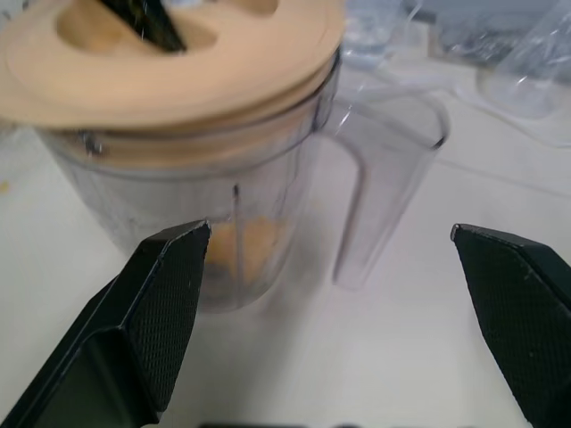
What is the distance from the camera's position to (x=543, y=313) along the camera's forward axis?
0.064m

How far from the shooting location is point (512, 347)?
0.239 feet

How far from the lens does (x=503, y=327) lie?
76 mm

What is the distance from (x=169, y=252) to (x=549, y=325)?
0.073m

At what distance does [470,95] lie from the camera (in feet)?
1.565

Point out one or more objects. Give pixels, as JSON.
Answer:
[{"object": "blender jar", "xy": [267, 191]}]

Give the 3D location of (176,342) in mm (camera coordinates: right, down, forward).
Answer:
(-22, 27, 74)

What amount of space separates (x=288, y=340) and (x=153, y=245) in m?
0.182

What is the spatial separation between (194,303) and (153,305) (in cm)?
2.3

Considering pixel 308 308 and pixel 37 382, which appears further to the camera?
pixel 308 308

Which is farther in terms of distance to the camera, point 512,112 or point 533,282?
point 512,112

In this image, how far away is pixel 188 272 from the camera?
0.277 feet

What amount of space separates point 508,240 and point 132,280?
0.259ft

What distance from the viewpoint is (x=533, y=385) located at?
0.067 metres

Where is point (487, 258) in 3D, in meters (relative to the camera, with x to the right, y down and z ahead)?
(0.049, 0.011, 0.083)

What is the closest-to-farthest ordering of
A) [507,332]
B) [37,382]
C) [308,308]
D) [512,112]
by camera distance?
[37,382] < [507,332] < [308,308] < [512,112]

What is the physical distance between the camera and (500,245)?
78 mm

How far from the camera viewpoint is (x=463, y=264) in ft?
0.311
